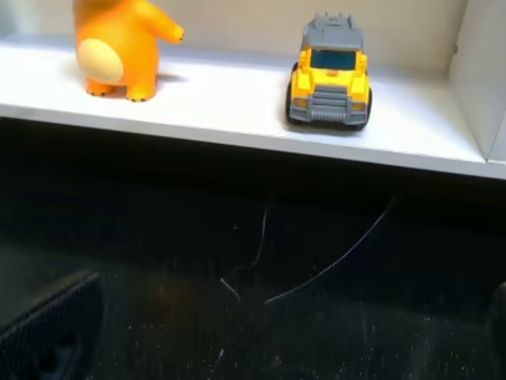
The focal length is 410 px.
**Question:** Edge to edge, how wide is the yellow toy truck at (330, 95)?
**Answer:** 5.2 cm

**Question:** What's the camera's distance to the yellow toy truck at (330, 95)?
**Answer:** 28.4 cm

